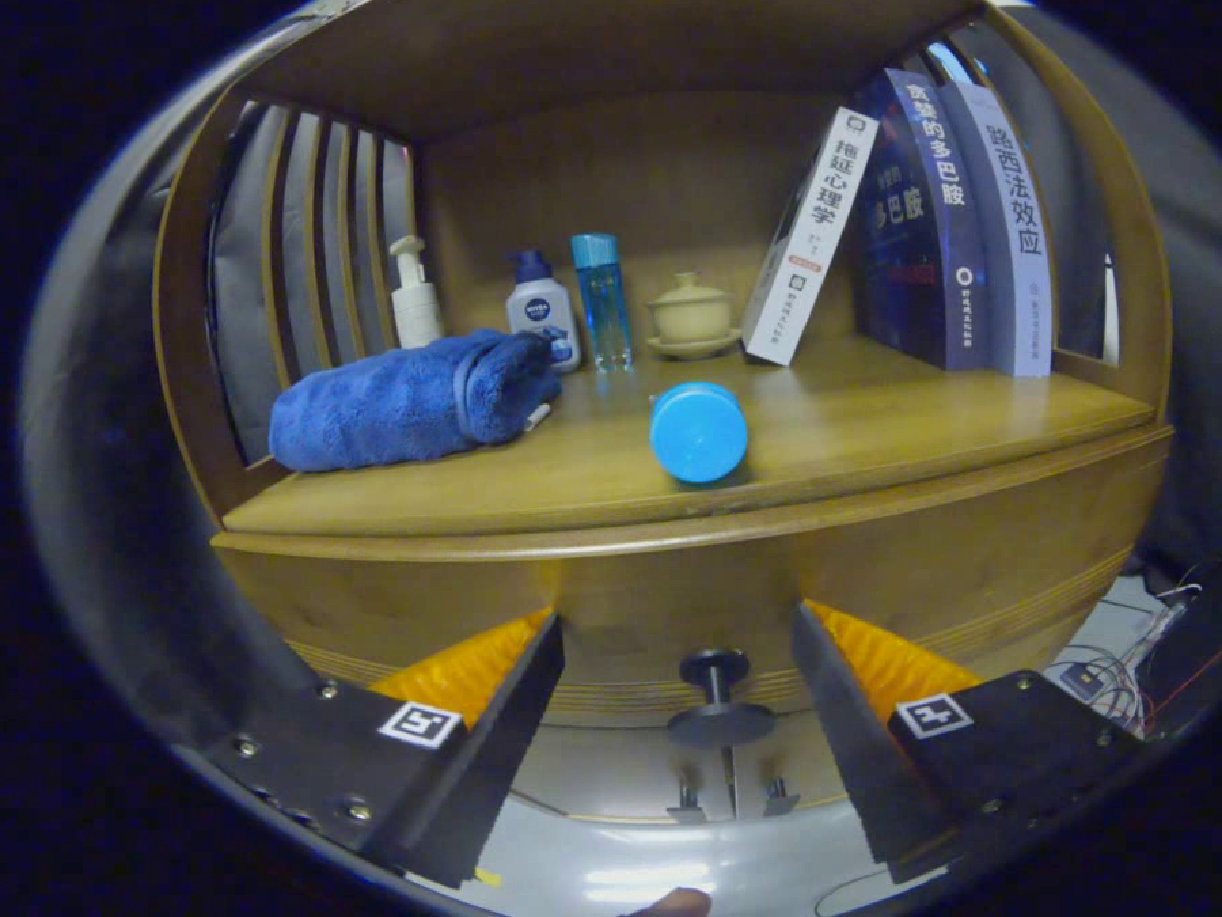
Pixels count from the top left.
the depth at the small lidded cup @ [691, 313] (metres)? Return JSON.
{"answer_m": 0.349}
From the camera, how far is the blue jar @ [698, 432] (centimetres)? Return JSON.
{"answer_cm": 13.2}
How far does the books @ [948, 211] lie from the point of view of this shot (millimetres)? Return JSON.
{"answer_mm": 204}
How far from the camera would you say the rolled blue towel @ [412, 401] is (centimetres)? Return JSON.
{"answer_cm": 18.5}
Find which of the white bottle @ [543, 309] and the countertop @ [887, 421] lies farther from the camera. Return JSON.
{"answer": "white bottle"}
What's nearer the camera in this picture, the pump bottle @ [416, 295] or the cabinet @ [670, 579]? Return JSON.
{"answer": "cabinet"}
